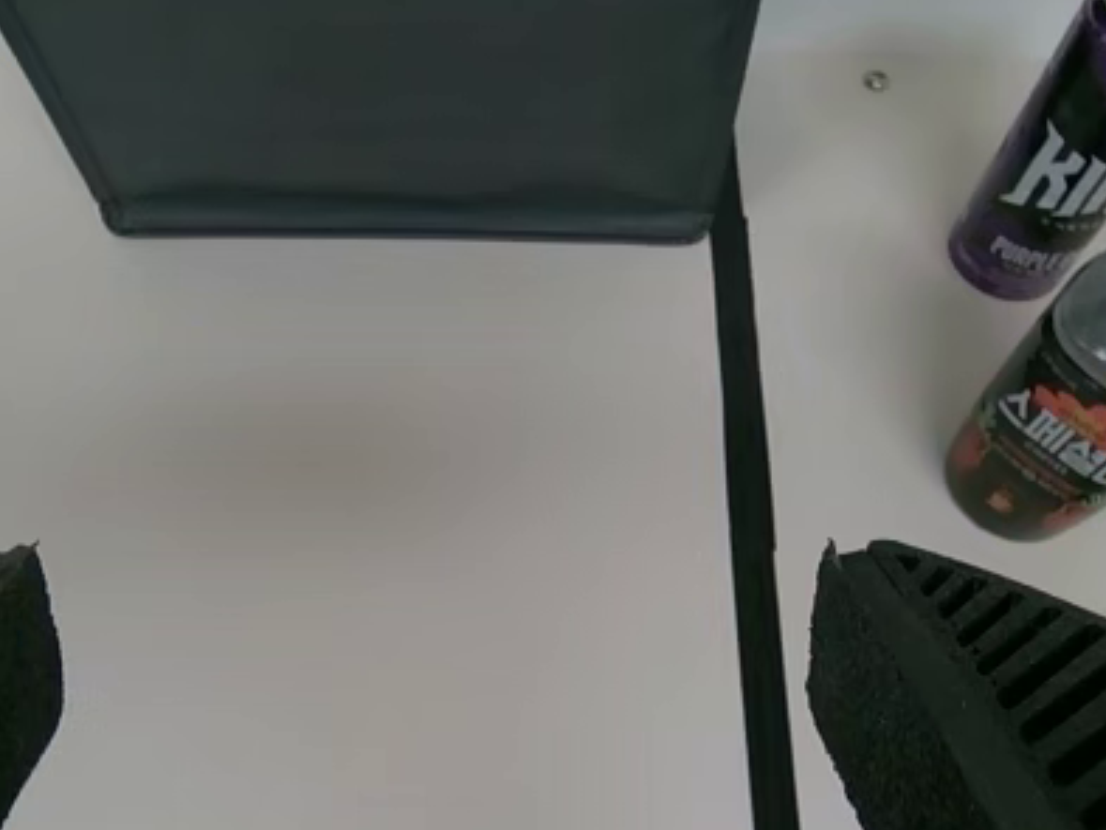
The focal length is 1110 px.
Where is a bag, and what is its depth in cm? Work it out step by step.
Position in the image: (271, 29)
Edges: (7, 36), (749, 36)
Size in pixels = 749 − 7 = 742 px
Actual size ≈ 28.5 cm
Depth = focal length × actual size / size in pixels = 1110 × 28.5 / 742 = 42.6 cm
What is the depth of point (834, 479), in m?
0.48
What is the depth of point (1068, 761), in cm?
8.0
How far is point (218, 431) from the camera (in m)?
0.49
